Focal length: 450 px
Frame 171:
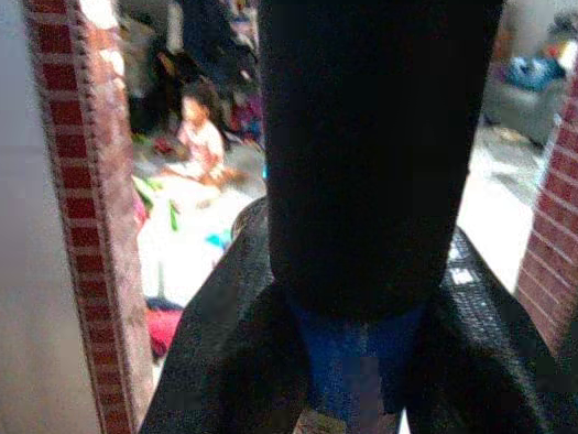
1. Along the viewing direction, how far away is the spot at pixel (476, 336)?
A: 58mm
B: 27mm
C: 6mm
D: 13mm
A
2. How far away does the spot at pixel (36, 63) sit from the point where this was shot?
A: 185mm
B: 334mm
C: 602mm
C
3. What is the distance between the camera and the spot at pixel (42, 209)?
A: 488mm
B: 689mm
B
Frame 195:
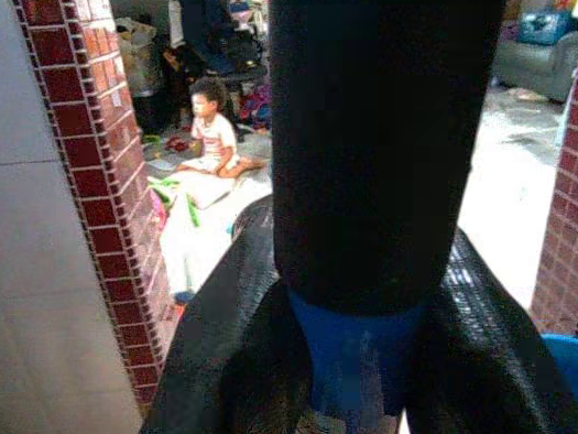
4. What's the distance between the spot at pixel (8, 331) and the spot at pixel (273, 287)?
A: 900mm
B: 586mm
A
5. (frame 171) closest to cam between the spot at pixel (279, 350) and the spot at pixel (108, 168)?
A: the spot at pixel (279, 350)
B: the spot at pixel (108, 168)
A
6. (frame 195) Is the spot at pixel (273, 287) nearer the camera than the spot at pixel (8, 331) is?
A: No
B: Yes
B
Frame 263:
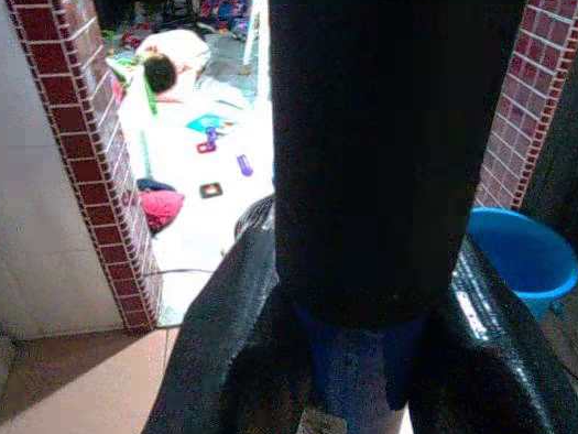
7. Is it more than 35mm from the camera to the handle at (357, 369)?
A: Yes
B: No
A
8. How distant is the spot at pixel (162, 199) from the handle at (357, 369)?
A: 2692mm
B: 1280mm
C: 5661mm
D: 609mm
B
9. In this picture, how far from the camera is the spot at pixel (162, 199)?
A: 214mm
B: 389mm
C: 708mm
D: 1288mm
D
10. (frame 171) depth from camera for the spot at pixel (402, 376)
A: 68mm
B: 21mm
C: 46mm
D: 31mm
A
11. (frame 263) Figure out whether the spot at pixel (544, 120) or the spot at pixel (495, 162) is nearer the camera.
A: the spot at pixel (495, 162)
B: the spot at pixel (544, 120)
B
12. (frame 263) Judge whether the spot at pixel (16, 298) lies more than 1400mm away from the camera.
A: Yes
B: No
B
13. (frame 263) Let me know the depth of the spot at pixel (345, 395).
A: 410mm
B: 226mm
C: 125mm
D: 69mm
D
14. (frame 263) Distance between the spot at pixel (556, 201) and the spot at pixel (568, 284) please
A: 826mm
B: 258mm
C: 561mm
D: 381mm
B
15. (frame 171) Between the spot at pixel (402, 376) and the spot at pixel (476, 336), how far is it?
15mm
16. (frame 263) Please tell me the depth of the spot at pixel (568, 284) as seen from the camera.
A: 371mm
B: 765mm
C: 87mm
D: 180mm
B
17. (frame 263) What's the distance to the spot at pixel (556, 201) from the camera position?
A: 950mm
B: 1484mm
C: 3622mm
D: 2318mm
A
